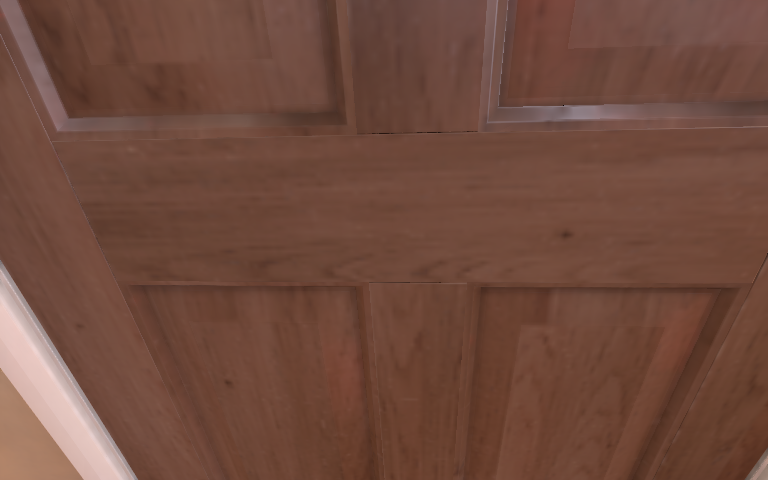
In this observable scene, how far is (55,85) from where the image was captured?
34.1cm

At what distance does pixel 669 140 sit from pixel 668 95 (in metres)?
0.03

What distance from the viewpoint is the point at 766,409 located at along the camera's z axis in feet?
1.55

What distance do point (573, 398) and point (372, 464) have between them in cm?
27.4

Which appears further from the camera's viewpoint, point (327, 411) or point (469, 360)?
point (327, 411)

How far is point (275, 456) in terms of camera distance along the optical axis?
584 millimetres

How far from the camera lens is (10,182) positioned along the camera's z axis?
37.6 cm

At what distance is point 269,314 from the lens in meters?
0.45

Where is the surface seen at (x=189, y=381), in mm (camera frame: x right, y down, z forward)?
(-225, 163, 523)

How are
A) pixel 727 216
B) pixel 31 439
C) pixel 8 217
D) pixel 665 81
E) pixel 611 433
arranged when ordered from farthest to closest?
pixel 31 439, pixel 611 433, pixel 8 217, pixel 727 216, pixel 665 81

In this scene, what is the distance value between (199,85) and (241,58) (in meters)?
0.04

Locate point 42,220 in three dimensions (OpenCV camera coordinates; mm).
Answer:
(-298, -17, 396)

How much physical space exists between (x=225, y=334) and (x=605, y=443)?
44.7 cm

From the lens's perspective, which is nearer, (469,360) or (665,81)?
(665,81)

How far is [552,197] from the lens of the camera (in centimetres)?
35.3

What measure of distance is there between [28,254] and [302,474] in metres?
0.41

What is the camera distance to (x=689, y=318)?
0.42m

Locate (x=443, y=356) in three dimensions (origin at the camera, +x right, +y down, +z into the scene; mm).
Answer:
(60, 118, 459)

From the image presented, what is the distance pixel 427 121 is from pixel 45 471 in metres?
0.98

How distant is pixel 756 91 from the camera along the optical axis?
312mm

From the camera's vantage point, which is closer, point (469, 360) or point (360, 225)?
point (360, 225)

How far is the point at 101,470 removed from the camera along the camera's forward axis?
595 millimetres

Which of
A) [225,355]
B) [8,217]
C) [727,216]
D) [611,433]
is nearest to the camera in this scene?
[727,216]
